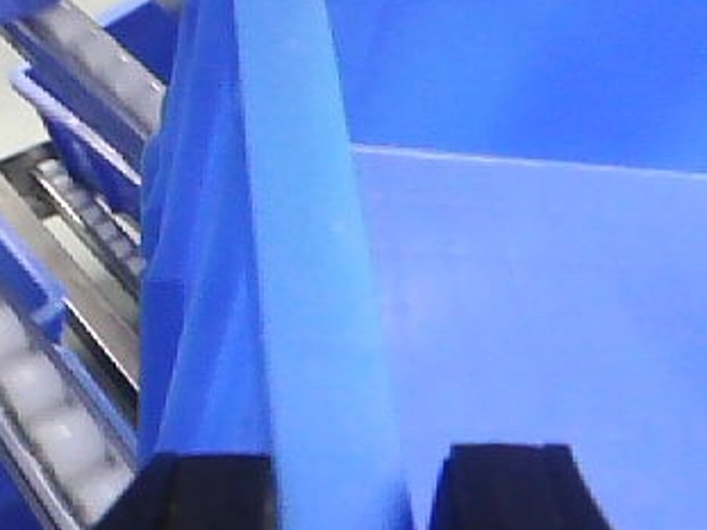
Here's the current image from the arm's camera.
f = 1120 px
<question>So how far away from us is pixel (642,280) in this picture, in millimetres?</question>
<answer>approx. 379 mm</answer>
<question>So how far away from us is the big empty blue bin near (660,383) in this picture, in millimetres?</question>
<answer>approx. 347 mm</answer>
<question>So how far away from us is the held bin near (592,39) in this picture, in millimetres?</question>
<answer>approx. 358 mm</answer>
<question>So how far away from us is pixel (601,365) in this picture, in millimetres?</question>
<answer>approx. 343 mm</answer>
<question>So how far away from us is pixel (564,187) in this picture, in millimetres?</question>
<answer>approx. 389 mm</answer>
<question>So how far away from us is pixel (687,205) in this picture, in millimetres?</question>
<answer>approx. 405 mm</answer>
